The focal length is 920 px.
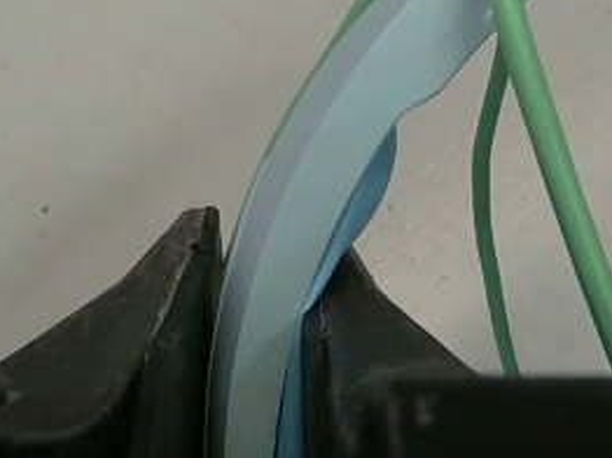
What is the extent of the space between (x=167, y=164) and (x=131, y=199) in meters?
0.023

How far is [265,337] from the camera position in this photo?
0.111 metres

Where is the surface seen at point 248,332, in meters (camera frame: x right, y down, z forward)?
(-0.007, 0.012, 0.111)

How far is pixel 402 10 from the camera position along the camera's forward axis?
0.331 feet

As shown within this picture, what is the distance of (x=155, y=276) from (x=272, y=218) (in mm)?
17

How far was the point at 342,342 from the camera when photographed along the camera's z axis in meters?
0.092

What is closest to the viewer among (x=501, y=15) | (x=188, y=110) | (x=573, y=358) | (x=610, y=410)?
(x=610, y=410)

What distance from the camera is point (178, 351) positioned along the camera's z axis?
3.75 inches

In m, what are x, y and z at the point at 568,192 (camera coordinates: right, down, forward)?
(0.028, -0.004, 0.097)

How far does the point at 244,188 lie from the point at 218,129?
31 mm

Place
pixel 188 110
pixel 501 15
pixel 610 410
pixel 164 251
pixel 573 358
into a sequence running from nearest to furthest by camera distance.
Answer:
pixel 610 410, pixel 501 15, pixel 164 251, pixel 573 358, pixel 188 110

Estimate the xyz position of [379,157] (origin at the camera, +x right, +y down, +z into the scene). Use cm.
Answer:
(0.9, -0.8, 10.8)

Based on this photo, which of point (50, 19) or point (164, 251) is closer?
point (164, 251)

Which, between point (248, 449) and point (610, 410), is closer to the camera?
point (610, 410)

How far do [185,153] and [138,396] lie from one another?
351 mm

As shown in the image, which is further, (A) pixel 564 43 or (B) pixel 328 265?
(A) pixel 564 43

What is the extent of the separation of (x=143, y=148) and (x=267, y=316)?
1.069 ft

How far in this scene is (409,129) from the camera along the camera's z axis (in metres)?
0.423

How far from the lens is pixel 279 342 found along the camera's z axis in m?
0.112

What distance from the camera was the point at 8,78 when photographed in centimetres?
43.5

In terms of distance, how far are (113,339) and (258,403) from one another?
2.6 cm

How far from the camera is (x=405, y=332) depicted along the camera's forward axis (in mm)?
95

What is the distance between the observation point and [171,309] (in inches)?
4.02
